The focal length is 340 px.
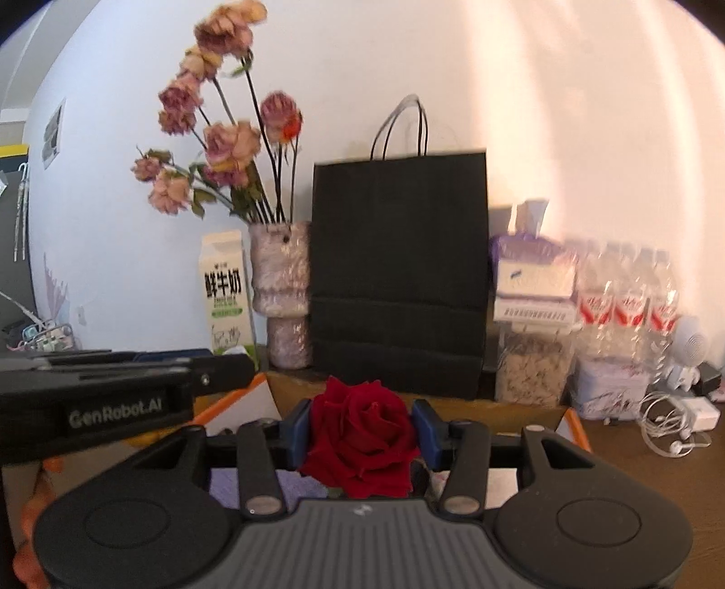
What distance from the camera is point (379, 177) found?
0.42 metres

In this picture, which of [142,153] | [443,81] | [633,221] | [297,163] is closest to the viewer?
[633,221]

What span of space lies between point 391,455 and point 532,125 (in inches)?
20.88

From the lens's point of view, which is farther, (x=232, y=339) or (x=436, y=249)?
(x=232, y=339)

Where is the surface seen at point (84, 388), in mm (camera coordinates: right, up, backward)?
(-75, -16, -66)

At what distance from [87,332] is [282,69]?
1.40 metres

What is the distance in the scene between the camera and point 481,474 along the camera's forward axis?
6.6cm

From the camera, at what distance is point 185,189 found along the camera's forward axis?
0.44 m

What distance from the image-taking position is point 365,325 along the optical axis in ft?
1.59

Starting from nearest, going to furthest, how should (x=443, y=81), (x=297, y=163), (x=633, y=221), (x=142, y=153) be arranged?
(x=633, y=221) < (x=443, y=81) < (x=297, y=163) < (x=142, y=153)

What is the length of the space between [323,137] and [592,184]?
0.46 m

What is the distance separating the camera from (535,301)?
0.35 m

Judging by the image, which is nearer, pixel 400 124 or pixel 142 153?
pixel 400 124

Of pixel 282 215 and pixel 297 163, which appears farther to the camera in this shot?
pixel 297 163

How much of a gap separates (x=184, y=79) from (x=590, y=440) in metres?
0.71

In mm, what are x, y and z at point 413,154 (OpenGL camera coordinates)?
(81, 282, -494)

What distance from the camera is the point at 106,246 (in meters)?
0.92

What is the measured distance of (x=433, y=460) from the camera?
92 mm

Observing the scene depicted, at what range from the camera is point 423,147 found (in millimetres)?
485

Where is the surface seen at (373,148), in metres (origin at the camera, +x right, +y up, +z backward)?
(0.016, 0.299, -0.509)

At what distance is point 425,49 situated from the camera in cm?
42.3

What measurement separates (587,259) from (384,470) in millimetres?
466

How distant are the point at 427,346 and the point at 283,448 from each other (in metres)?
0.38
